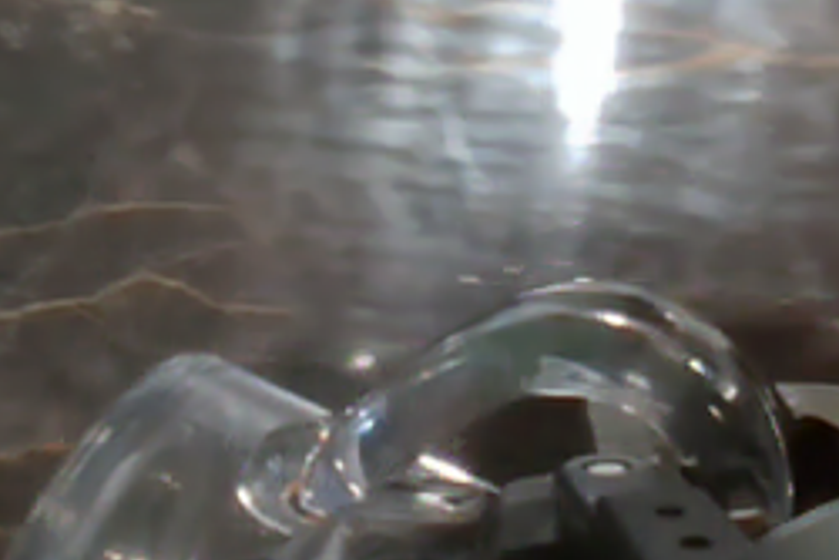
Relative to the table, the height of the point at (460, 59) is 0.0 inches.
